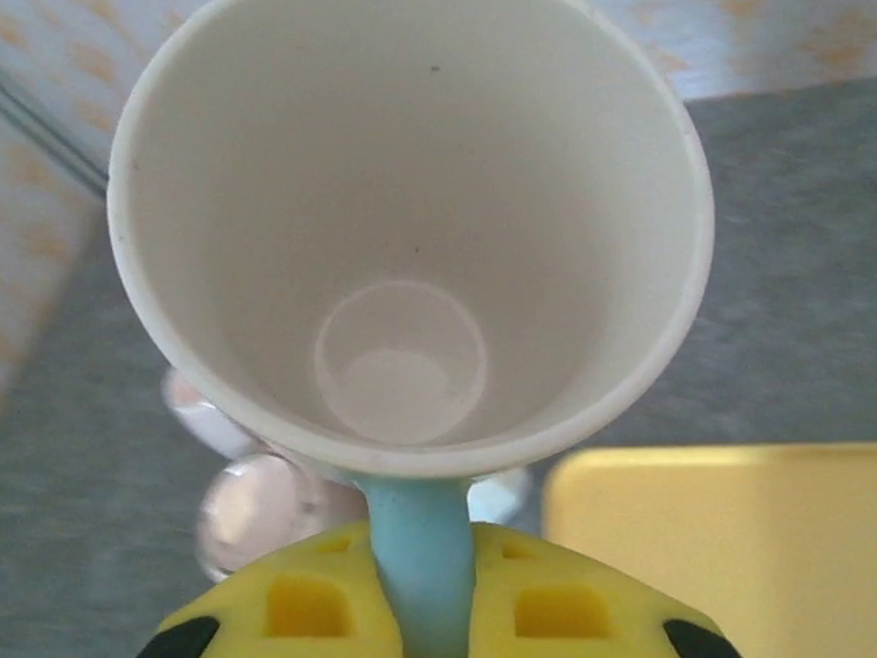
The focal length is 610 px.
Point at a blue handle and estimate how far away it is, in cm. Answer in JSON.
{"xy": [422, 529], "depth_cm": 7.7}
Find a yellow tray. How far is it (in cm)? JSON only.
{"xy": [798, 545], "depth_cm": 34.5}
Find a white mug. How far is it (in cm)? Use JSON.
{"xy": [411, 203], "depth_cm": 13.8}
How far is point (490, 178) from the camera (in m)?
0.127
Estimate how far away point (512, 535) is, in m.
0.084
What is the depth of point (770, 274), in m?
0.432
